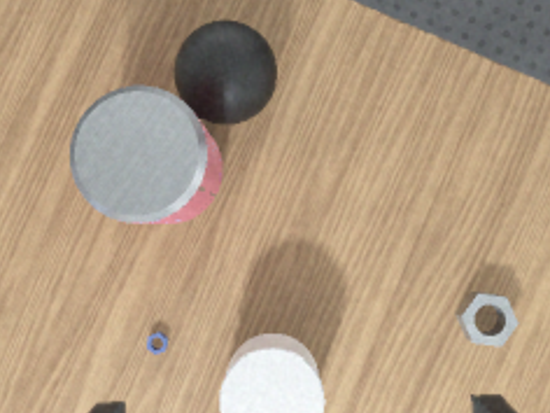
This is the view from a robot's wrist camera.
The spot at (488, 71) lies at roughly 46.7 centimetres from the camera.
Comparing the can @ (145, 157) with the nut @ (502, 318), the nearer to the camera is the can.
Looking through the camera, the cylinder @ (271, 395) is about 40.6 centimetres away.
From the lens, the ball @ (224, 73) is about 40.1 centimetres away.
